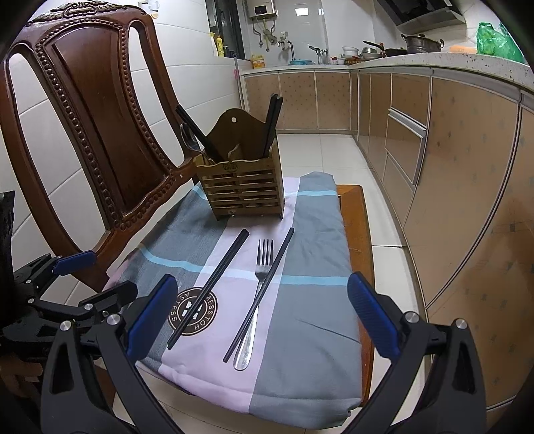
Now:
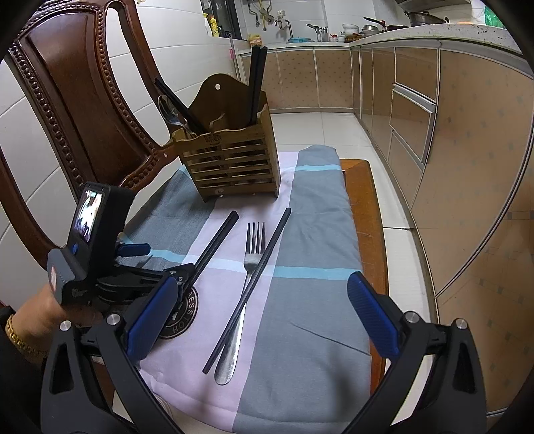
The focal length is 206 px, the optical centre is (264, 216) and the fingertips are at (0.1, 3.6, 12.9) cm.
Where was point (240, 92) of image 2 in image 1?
[255, 127]
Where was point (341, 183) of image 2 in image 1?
[337, 207]
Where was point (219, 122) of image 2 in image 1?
[235, 152]
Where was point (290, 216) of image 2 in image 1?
[294, 234]
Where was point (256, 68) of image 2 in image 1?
[272, 113]
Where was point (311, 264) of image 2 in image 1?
[311, 273]
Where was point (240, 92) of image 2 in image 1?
[254, 128]
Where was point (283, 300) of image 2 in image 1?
[289, 302]
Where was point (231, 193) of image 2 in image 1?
[242, 214]
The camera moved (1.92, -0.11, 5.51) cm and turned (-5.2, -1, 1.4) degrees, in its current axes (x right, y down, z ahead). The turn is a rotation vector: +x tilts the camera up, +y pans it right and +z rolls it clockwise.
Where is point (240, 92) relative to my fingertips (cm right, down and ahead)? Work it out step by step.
Same point in image 1: (255, 127)
Lens distortion: too large to triangulate
Estimated depth ≈ 27.1 cm
Right of the camera ≈ -3.7 cm
Down from the camera ≈ -19.0 cm
Offset = (right, down, depth) − fingertips = (-3.7, -19.0, 27.1) − (0.1, 3.6, 12.9) = (-3.8, -22.6, 14.2) cm
Between the fingers? no
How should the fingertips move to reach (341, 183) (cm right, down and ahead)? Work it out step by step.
Same point in image 1: (337, 207)
Lens distortion: small
With the camera's turn undone = (337, 207) rotated by (5.2, 1, -1.4) degrees = (341, 186)
Shift in y = 186 − 183 = 3 px, too small to triangulate
Estimated depth ≈ 31.1 cm
Right of the camera ≈ 12.4 cm
Down from the camera ≈ -5.4 cm
Offset = (right, down, depth) − fingertips = (12.4, -5.4, 31.1) − (0.1, 3.6, 12.9) = (12.3, -9.0, 18.2) cm
Between the fingers? no
